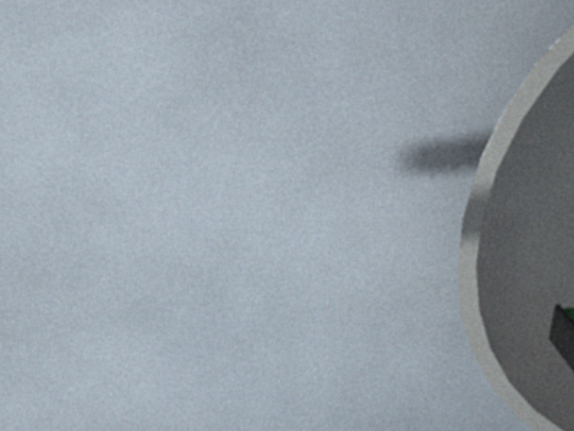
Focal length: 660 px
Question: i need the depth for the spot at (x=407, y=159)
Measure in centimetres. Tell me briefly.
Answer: Seen from the camera, the spot at (x=407, y=159) lies at a depth of 12.8 centimetres.

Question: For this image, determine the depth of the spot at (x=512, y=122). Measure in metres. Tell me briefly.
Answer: The camera is separated from the spot at (x=512, y=122) by 0.098 metres.

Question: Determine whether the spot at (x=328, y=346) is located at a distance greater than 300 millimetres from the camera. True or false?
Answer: false

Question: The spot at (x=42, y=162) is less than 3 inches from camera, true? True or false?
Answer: false

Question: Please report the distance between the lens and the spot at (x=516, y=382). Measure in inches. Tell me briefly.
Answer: The camera is separated from the spot at (x=516, y=382) by 4.7 inches.

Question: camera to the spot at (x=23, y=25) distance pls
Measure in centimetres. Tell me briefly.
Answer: Measured from the camera, the spot at (x=23, y=25) is 11.1 centimetres away.

